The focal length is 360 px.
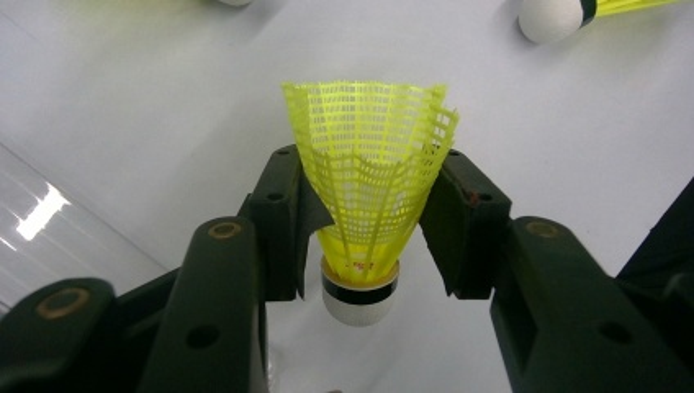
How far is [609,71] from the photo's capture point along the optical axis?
17.8 centimetres

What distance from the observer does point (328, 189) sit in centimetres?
9.5

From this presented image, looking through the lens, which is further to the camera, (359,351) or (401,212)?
(359,351)

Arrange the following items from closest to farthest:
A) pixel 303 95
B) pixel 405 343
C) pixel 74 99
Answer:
pixel 303 95, pixel 74 99, pixel 405 343

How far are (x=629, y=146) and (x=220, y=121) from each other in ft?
0.67

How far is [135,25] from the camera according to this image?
0.14 metres

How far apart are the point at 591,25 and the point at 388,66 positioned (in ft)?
0.35

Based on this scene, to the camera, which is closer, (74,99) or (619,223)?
(74,99)

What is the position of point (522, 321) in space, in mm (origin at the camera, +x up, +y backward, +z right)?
(-24, -68, 34)

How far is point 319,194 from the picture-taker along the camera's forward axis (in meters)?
0.10

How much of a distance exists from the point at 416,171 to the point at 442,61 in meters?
0.10

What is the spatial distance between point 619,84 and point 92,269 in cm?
26.3

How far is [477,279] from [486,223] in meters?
0.01

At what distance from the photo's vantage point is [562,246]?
0.231 feet

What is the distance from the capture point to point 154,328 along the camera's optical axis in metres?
0.06

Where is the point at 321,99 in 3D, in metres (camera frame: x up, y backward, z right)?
(0.028, -0.104, -0.007)

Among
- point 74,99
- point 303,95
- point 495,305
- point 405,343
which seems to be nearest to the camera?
point 495,305

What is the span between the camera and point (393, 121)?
108 mm

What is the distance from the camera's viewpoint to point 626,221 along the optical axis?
18.4cm

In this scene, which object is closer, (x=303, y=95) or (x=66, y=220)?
(x=303, y=95)

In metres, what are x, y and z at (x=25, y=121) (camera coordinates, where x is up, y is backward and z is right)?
(0.030, -0.140, -0.128)

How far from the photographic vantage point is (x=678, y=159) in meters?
0.19

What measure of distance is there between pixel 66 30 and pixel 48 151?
0.05m
